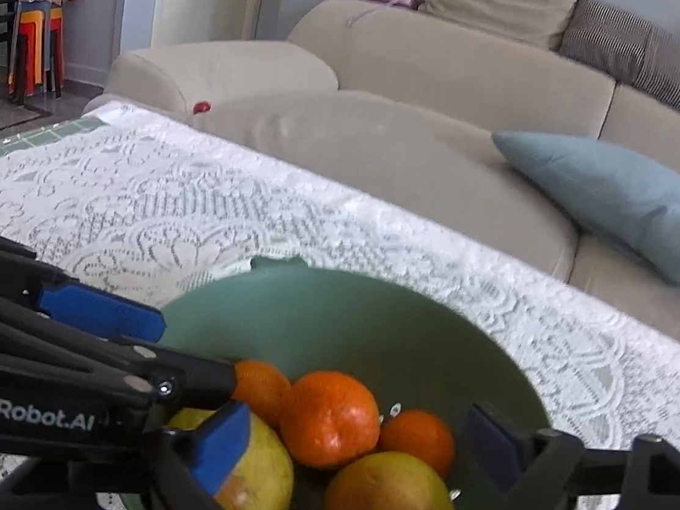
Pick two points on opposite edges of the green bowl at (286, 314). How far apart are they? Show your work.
Actual size ≈ 18.1 cm
Edges: (197, 288), (538, 397)
Size in pixels = √((538 - 197)² + (397 - 288)²) = 358 px
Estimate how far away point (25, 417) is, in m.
0.066
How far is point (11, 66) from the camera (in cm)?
186.9
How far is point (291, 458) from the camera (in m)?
0.196
